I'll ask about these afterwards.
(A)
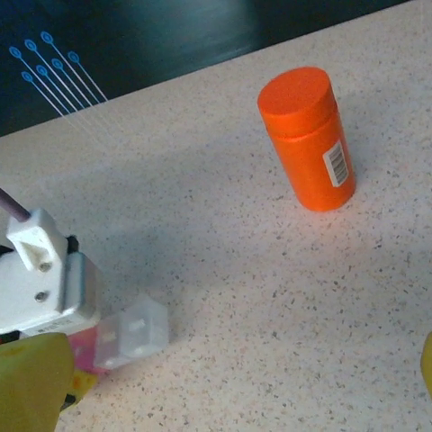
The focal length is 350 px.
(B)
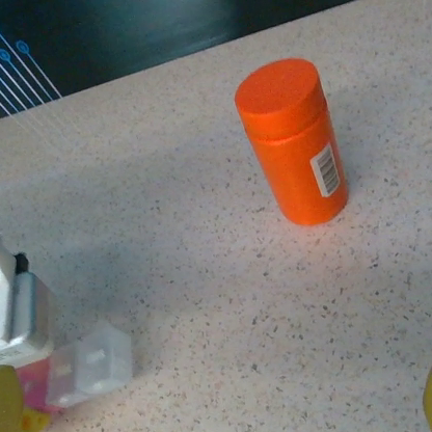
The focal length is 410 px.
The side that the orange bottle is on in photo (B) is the right.
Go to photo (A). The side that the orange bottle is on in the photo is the right.
